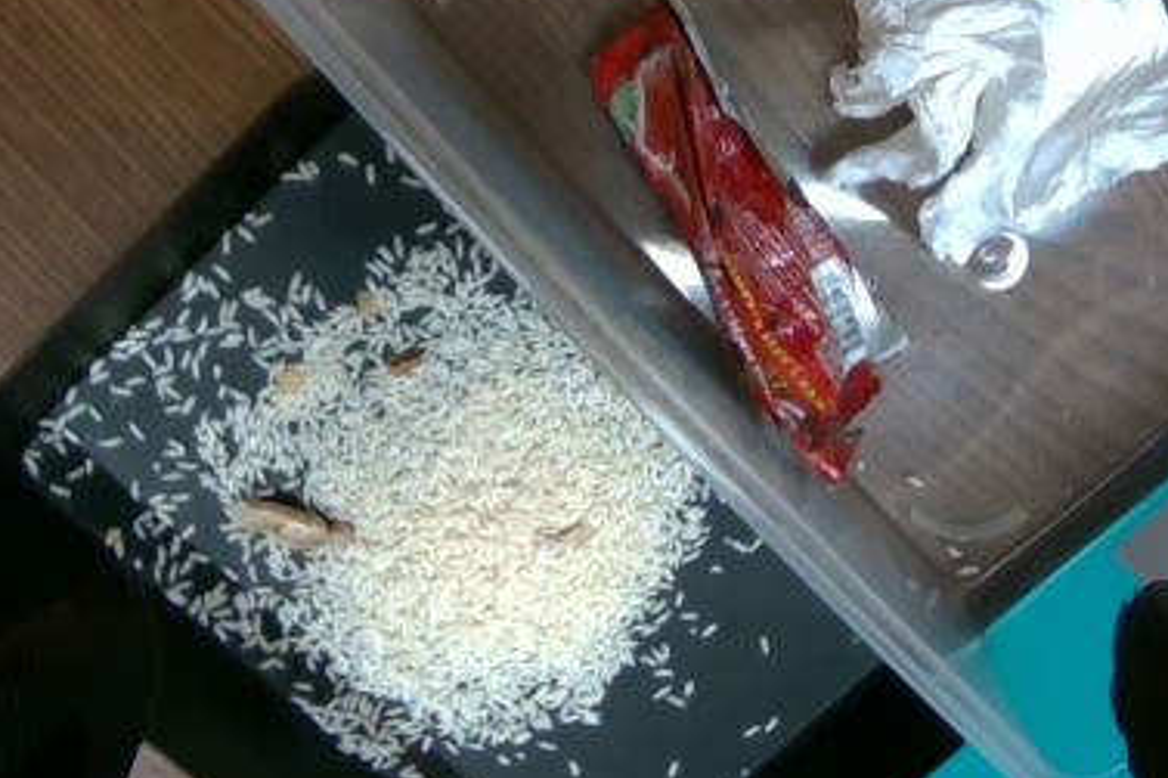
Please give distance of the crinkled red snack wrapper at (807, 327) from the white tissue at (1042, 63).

approx. 9.5 cm

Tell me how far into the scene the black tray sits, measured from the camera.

approx. 29.6 cm

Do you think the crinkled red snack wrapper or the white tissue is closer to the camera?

the white tissue

